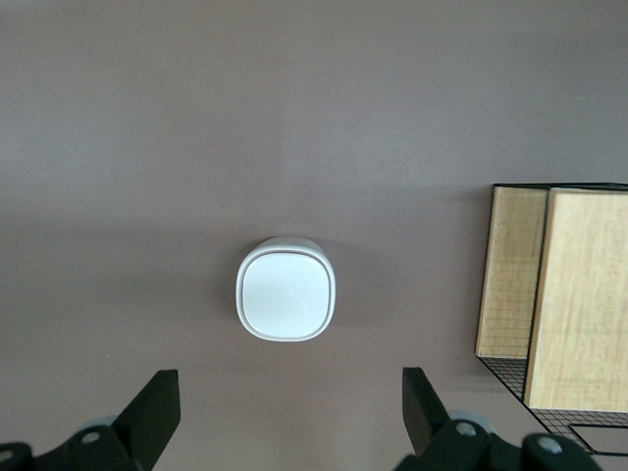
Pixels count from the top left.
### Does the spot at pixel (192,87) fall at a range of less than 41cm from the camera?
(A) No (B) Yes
A

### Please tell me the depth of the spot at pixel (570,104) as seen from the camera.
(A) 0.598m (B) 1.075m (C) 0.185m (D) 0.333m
A

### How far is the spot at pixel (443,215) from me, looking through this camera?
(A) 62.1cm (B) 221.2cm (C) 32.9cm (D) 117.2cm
A

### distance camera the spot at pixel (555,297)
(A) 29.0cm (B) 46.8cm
B

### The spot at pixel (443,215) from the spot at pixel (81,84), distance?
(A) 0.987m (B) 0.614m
B

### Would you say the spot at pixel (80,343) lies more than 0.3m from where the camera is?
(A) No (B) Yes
B

